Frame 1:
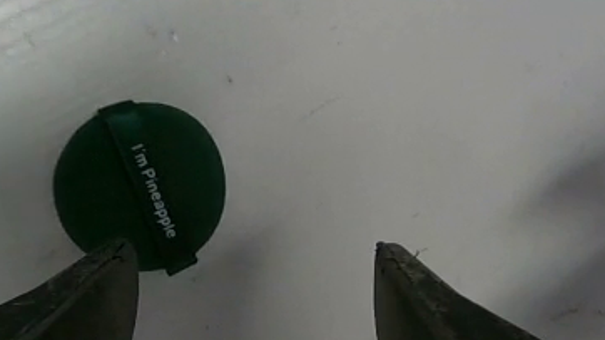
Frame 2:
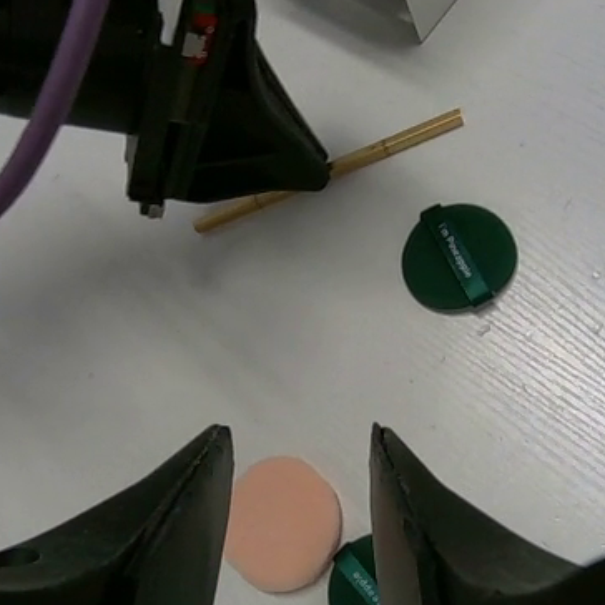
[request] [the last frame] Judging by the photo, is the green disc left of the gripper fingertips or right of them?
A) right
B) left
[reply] A
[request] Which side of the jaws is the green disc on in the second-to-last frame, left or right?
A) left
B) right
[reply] A
